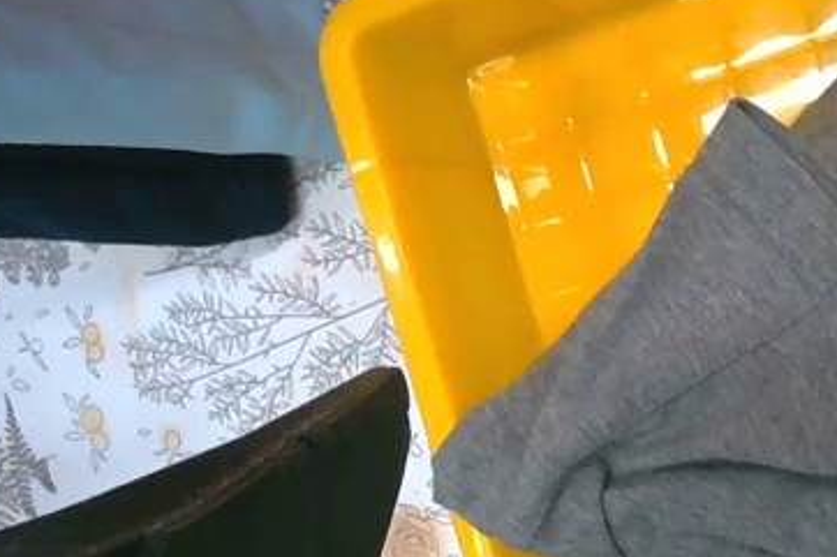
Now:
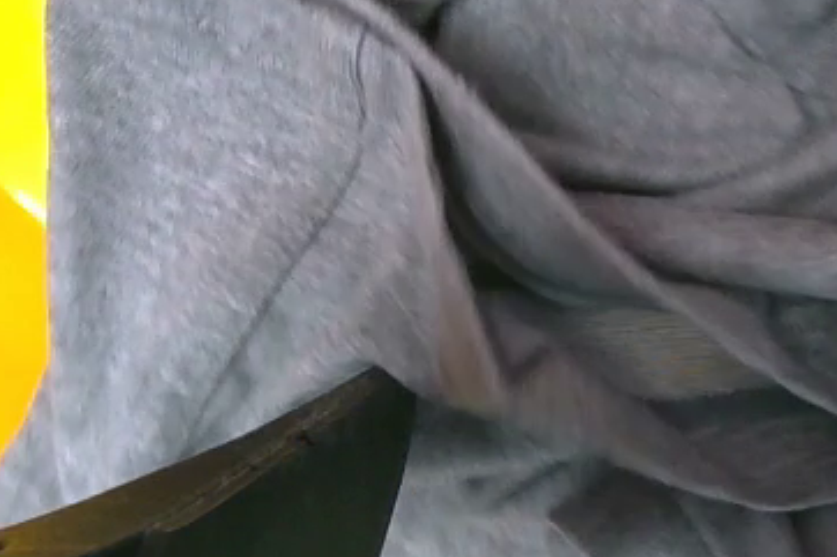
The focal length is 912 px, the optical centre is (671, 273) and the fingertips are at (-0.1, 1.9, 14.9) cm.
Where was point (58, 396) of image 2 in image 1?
[567, 374]
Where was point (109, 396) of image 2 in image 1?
[593, 386]
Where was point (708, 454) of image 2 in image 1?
out of view
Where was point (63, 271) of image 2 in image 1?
[614, 308]
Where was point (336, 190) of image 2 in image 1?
[781, 329]
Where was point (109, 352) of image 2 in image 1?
[607, 363]
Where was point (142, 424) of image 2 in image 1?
[607, 410]
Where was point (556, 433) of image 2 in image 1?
[836, 547]
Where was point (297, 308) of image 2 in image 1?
[721, 386]
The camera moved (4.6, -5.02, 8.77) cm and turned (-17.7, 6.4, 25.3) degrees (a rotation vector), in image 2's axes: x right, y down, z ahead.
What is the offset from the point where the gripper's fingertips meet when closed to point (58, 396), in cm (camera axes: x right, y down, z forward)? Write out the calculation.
In image 1: (567, 374)
Lens distortion: small
Without the rotation = (567, 374) rotated by (17.7, -6.4, -25.3) degrees = (456, 157)
Shift in x = 456 − 58 = 398 px
Pixels from centre = 456 − 671 = -215 px
Depth = (focal length × move right − pixels from centre × move ahead) / shift = (912 × 4.6 − (-215) × 8.77) / 398 = (4195.2 − (-1885.55)) / 398 = 6080.75 / 398 = 15.3 cm
Right of the camera = (x − centre x) × depth / focal length = (58 − 671) × 15.3 / 912 = -10.3 cm
Down from the camera = (y − centre y) × depth / focal length = (396 − 273) × 15.3 / 912 = 2.1 cm
Offset = (right, down, depth) − fingertips = (-10.3, 2.1, 15.3) − (-0.1, 1.9, 14.9) = (-10.2, 0.2, 0.4) cm
Between the fingers? no
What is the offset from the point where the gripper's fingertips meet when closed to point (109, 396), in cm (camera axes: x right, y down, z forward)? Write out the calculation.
In image 1: (593, 386)
Lens distortion: small
Without the rotation = (593, 386) rotated by (17.7, -6.4, -25.3) degrees = (486, 156)
Shift in x = 486 − 109 = 377 px
Pixels from centre = 486 − 671 = -185 px
Depth = (focal length × move right − pixels from centre × move ahead) / shift = (912 × 4.6 − (-185) × 8.77) / 377 = (4195.2 − (-1622.45)) / 377 = 5817.65 / 377 = 15.4 cm
Right of the camera = (x − centre x) × depth / focal length = (109 − 671) × 15.4 / 912 = -9.5 cm
Down from the camera = (y − centre y) × depth / focal length = (396 − 273) × 15.4 / 912 = 2.1 cm
Offset = (right, down, depth) − fingertips = (-9.5, 2.1, 15.4) − (-0.1, 1.9, 14.9) = (-9.4, 0.2, 0.5) cm
Between the fingers? no
